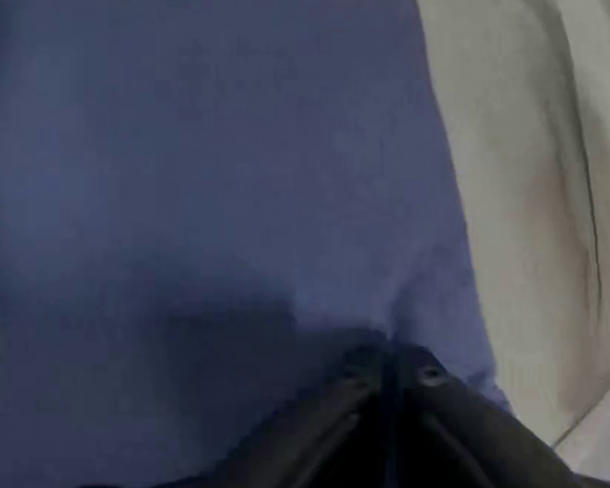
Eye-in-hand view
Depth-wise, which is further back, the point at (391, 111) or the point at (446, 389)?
point at (391, 111)

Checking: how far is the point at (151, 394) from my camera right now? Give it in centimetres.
11

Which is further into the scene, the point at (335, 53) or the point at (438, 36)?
point at (438, 36)

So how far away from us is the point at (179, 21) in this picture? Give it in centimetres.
12

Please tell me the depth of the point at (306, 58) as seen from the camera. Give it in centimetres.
13

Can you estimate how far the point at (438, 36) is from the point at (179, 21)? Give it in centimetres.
11

